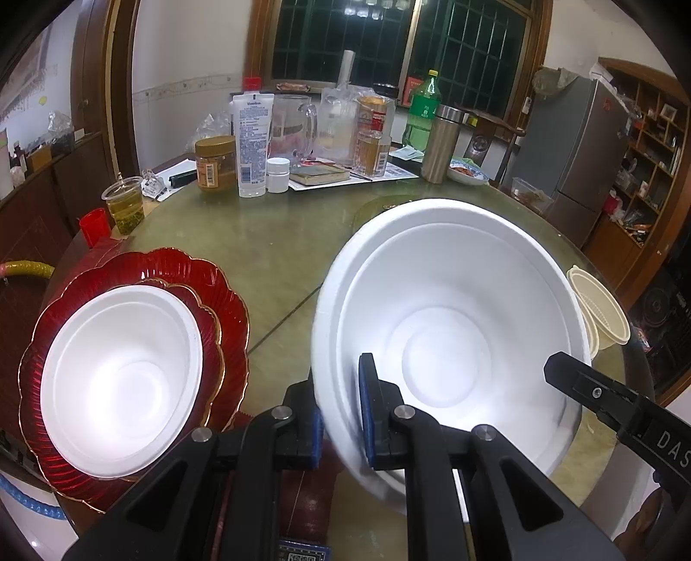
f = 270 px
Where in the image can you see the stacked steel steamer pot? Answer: This photo doesn't show any stacked steel steamer pot.
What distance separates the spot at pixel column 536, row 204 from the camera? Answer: 68.9 centimetres.
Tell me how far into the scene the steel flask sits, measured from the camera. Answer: 49.4 centimetres.
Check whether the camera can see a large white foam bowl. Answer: Yep.
